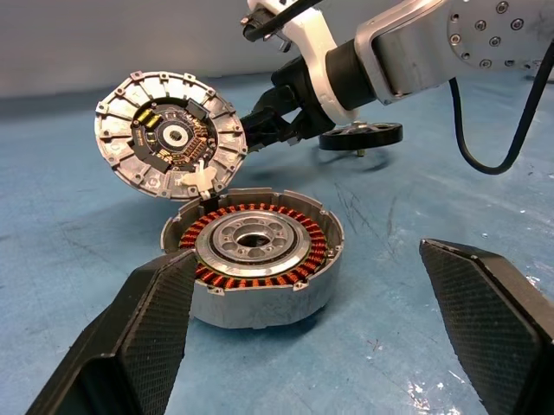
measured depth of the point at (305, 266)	17.1 cm
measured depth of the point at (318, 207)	20.2 cm
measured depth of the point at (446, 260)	9.0 cm
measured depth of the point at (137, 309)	6.9 cm
